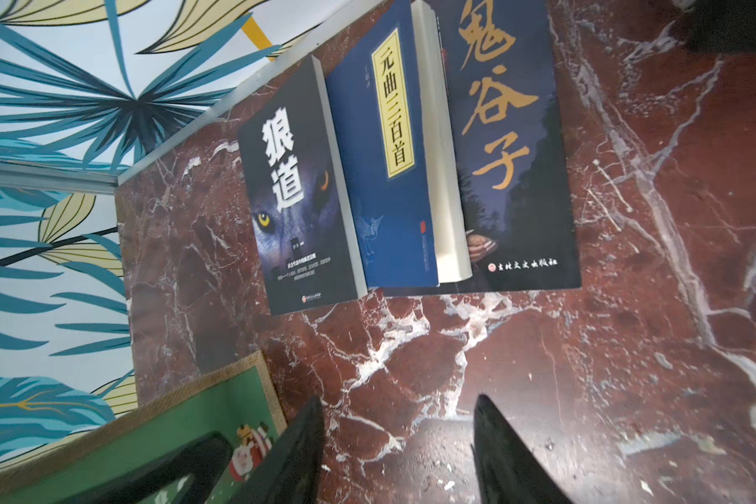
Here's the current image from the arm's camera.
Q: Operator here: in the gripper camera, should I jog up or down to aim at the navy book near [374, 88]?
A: Up
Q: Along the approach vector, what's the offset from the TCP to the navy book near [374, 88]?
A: 0.185 m
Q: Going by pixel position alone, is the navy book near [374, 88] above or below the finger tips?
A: Above
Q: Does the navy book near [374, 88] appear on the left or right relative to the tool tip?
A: Left
